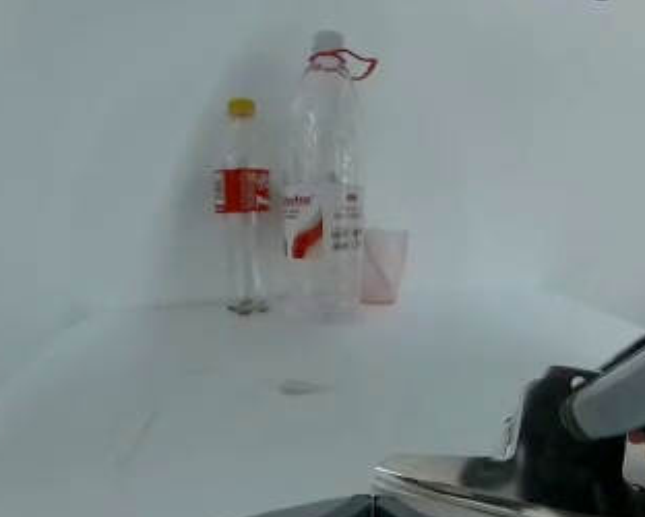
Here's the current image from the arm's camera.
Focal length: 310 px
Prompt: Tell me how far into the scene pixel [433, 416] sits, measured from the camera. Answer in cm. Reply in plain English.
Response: It's 18.8 cm away.

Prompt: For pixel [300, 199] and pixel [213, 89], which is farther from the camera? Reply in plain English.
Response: Pixel [213, 89], by depth.

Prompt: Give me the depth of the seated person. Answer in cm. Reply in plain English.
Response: I can't tell, because I don't see any seated person.

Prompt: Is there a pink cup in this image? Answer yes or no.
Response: Yes.

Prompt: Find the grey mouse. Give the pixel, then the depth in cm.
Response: I can't tell, because I don't see any grey mouse.

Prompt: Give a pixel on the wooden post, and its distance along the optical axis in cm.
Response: I don't see a wooden post.

